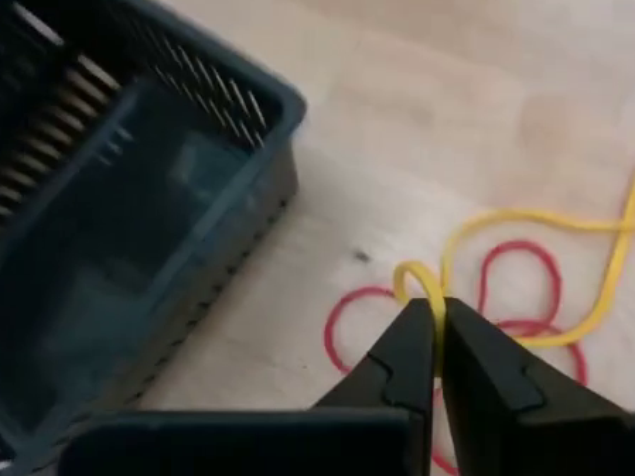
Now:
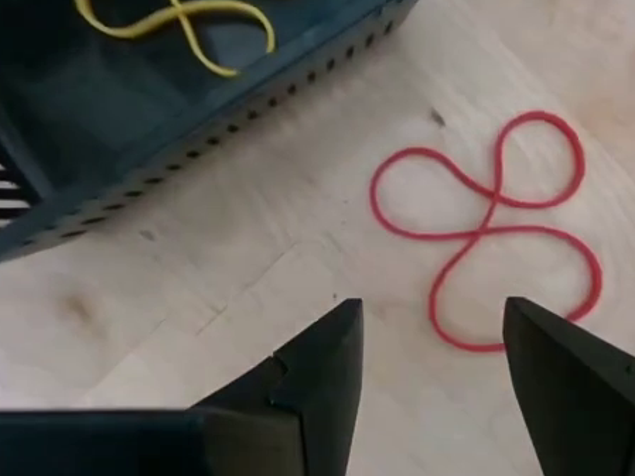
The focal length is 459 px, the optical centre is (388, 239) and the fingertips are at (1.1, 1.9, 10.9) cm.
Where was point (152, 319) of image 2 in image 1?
out of view
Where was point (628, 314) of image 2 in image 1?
[629, 376]
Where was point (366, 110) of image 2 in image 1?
[298, 273]
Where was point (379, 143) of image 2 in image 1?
[320, 299]
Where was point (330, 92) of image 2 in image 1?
[259, 271]
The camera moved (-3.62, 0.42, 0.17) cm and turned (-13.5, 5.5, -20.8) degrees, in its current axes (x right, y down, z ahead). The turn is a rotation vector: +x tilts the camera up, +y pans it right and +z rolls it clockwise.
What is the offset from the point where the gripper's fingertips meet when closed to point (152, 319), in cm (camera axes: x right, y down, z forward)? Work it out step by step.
Match in image 1: out of view, so can't triangulate
Estimated depth ≈ 15.2 cm
Right of the camera = (x - centre x) · depth / focal length = (152 - 388) · 15.2 / 459 = -7.8 cm
Down from the camera = (y - centre y) · depth / focal length = (319 - 239) · 15.2 / 459 = 2.6 cm
Offset = (right, down, depth) - fingertips = (-7.8, 2.6, 15.2) - (1.1, 1.9, 10.9) = (-8.9, 0.7, 4.3) cm
Between the fingers? no
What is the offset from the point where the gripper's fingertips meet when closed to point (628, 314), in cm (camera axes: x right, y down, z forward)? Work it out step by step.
Match in image 1: (629, 376)
Lens distortion: small
Without the rotation = (629, 376) rotated by (13.5, -5.5, 20.8) degrees = (525, 324)
Disparity in x = 525 - 628 = -103 px
Pixels from centre = 525 - 388 = 137 px
Depth = (focal length · move right - pixels from centre · move ahead) / disparity = (459 · (-3.62) - 137 · 0.17) / (-103) = (-1661.58 - 23.29) / (-103) = -1684.87 / (-103) = 16.4 cm
Right of the camera = (x - centre x) · depth / focal length = (628 - 388) · 16.4 / 459 = 8.6 cm
Down from the camera = (y - centre y) · depth / focal length = (314 - 239) · 16.4 / 459 = 2.7 cm
Offset = (right, down, depth) - fingertips = (8.6, 2.7, 16.4) - (1.1, 1.9, 10.9) = (7.5, 0.8, 5.5) cm
Between the fingers? no
